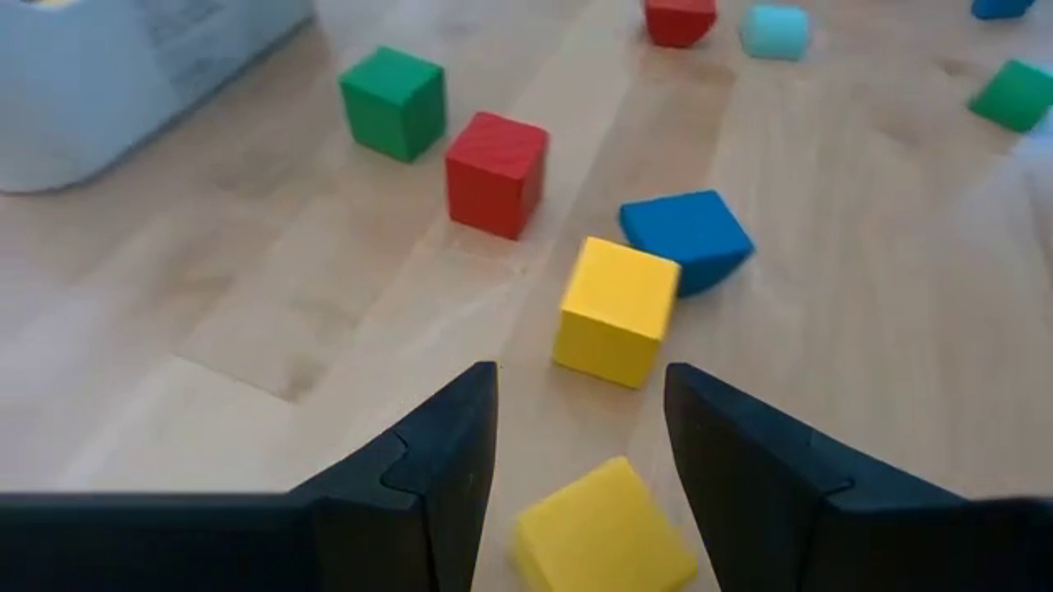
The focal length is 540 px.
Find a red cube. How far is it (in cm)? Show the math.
Location: (496, 155)
Opposite edges: (478, 228), (509, 120)
Size in the image = sqrt((509 - 478)^2 + (228 - 120)^2) = 112 px
Real size: about 4.1 cm
Depth = focal length * real size / size in the image = 540 * 4.1 / 112 = 19.8 cm
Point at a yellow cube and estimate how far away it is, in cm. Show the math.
Location: (619, 296)
Opposite edges: (595, 374), (636, 250)
Size in the image = sqrt((636 - 595)^2 + (374 - 250)^2) = 131 px
Real size: about 4.0 cm
Depth = focal length * real size / size in the image = 540 * 4.0 / 131 = 16.5 cm
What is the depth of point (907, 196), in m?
0.234
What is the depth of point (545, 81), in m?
0.267
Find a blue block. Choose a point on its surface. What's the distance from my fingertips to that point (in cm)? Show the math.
Where the fingertips would meet: at (579, 394), depth: about 11.0 cm
Blue block: at (681, 227), depth: about 18.2 cm
Ahead = object depth - fingertip depth = 18.2 - 11.0 = 7.2 cm
Right of the fingertips: about 4.2 cm
Down from the fingertips: about -4.4 cm
Distance = sqrt(ahead^2 + right^2 + down^2) = sqrt(7.2^2 + 4.2^2 + (-4.4)^2) = 9.4 cm
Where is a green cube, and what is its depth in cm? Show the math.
Location: (392, 84)
Opposite edges: (339, 81), (444, 123)
Size in the image = sqrt((444 - 339)^2 + (123 - 81)^2) = 113 px
Real size: about 4.4 cm
Depth = focal length * real size / size in the image = 540 * 4.4 / 113 = 21.0 cm
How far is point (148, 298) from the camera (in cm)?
17.6
